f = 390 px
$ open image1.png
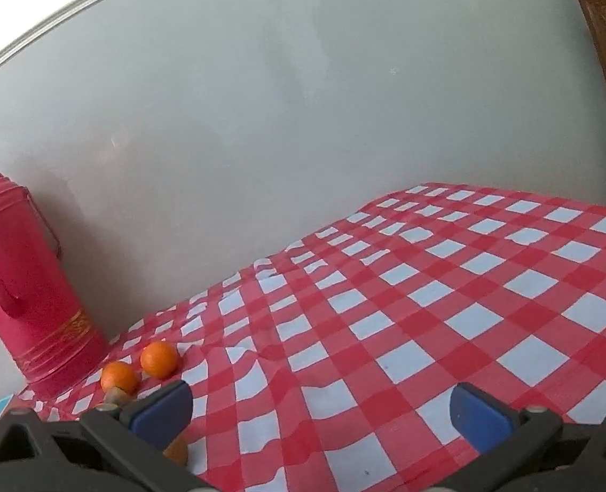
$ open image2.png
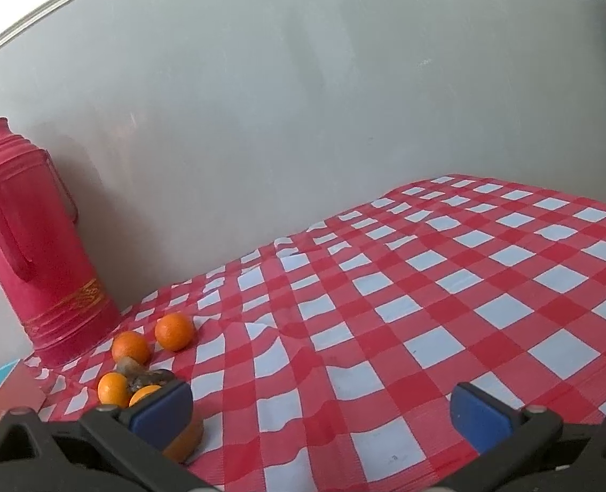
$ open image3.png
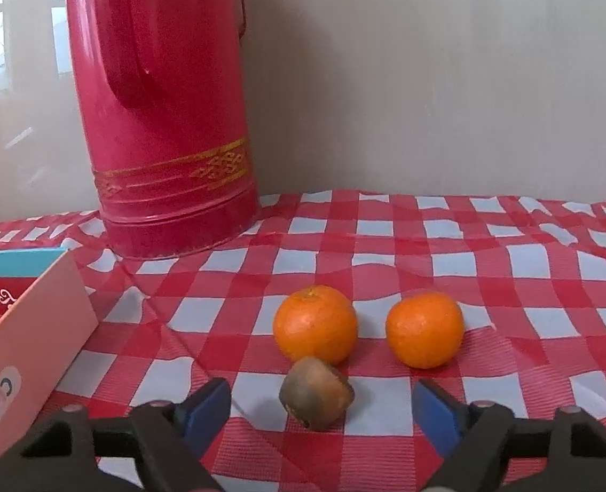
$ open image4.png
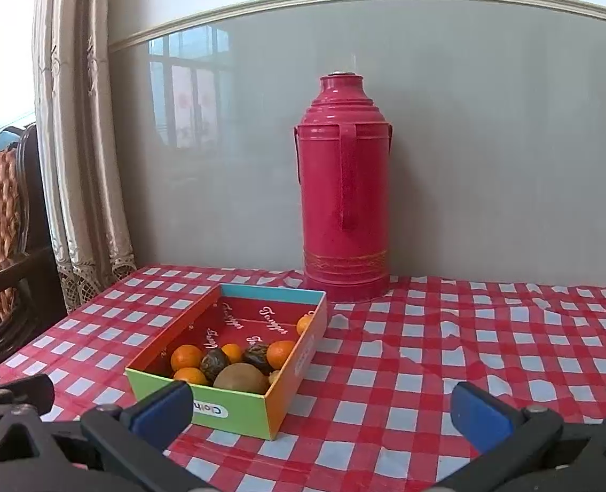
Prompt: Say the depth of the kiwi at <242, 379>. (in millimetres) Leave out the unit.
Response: 389

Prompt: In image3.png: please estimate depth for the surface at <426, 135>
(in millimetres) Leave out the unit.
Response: 384

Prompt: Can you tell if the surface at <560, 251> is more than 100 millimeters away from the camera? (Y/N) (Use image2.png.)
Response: Y.

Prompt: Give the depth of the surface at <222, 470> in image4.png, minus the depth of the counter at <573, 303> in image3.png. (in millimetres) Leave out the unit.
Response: 100

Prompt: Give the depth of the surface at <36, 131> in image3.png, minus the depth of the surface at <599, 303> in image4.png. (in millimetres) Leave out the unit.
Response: -114

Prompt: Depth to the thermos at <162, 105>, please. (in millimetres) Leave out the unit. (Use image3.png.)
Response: 262

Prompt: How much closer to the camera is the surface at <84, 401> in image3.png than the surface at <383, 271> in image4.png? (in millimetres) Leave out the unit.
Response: 475

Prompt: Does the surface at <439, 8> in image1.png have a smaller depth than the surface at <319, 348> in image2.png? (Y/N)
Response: N.

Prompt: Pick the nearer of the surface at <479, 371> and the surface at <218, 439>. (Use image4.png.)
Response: surface at <218, 439>

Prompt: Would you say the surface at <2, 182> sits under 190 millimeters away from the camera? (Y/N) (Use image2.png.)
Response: N.

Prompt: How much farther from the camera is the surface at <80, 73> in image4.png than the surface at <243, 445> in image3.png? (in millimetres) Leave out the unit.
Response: 588

